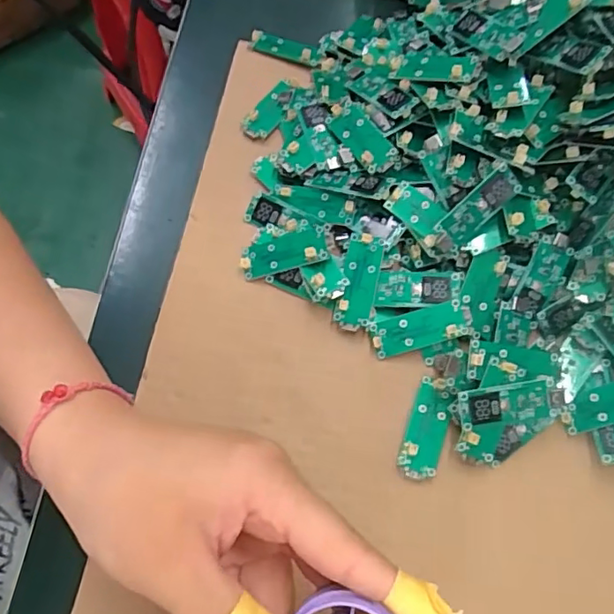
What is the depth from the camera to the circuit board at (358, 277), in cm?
29.3
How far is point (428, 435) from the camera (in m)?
0.27
